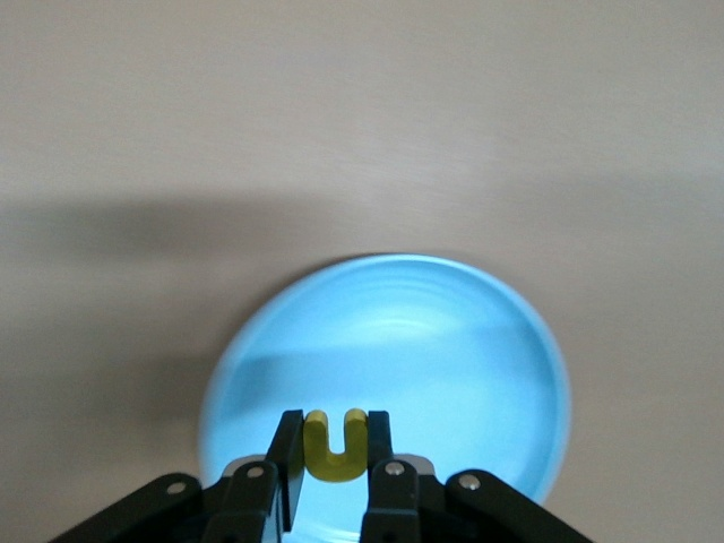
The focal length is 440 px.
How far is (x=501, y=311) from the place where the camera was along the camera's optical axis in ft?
0.808

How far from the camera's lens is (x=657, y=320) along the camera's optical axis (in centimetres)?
27.8

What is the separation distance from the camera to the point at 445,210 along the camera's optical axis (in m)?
0.245

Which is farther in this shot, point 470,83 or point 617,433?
point 617,433

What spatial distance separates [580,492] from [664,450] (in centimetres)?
6.5

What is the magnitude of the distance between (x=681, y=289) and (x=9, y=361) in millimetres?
388

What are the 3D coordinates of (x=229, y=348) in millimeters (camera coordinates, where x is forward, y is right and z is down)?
(237, -73, 41)

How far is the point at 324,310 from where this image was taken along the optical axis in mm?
235

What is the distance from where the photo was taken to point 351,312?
0.786 ft

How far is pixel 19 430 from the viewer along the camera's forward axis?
225mm

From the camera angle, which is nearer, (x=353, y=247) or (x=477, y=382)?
(x=353, y=247)

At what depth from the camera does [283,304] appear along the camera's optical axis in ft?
0.694

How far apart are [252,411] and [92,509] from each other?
0.105 meters

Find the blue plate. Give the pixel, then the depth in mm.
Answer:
(454, 339), 253 mm

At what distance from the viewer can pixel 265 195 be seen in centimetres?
22.7

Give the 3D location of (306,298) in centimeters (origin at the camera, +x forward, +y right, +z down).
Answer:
(21.9, -2.9, 1.2)

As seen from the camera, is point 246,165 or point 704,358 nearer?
point 246,165

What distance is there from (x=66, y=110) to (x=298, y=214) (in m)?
0.119
